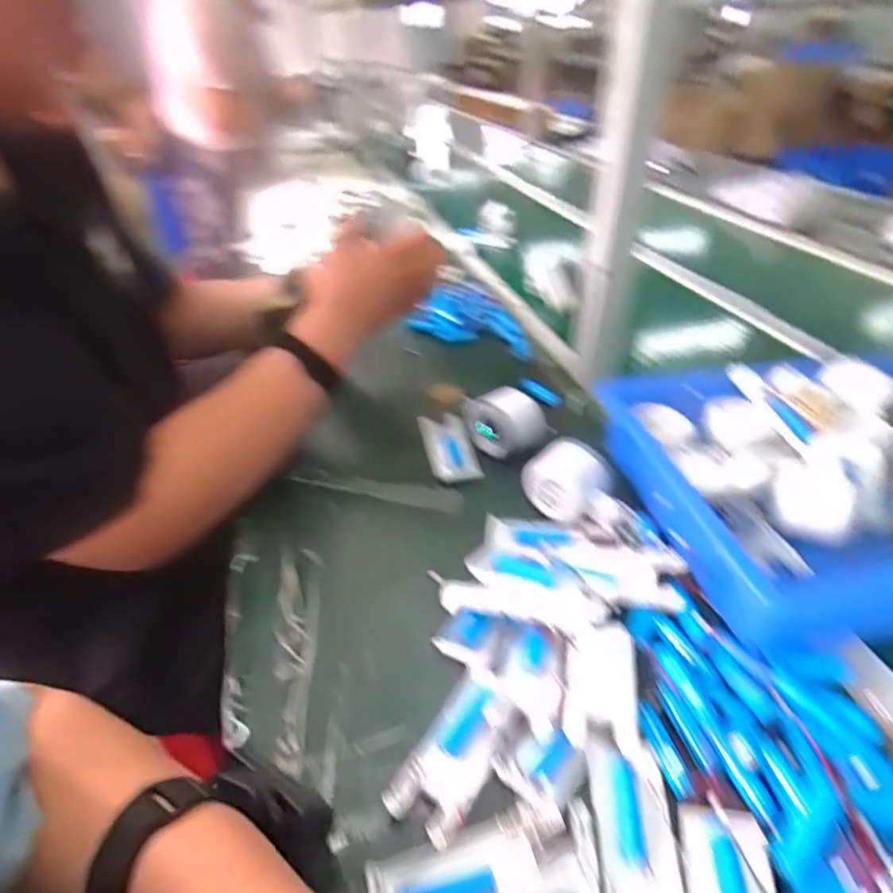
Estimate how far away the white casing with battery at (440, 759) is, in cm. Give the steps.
Edge pixels: (489, 688), (396, 821)
Real size ≈ 10.0 cm
Apparent size = √((489 - 396)² + (821 - 688)²) = 162 px
Focal length ≈ 580 px
Depth = focal length × real size / apparent size = 580 × 10.0 / 162 = 35.8 cm
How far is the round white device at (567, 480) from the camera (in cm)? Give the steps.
Edge pixels: (533, 506), (599, 454)
Real size ≈ 7.7 cm
Apparent size = √((599 - 533)² + (506 - 454)²) = 84 px
Depth = focal length × real size / apparent size = 580 × 7.7 / 84 = 53.2 cm
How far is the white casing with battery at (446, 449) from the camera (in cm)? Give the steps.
Edge pixels: (445, 414), (467, 482)
Real size ≈ 7.6 cm
Apparent size = √((467 - 445)² + (482 - 414)²) = 71 px
Depth = focal length × real size / apparent size = 580 × 7.6 / 71 = 62.1 cm
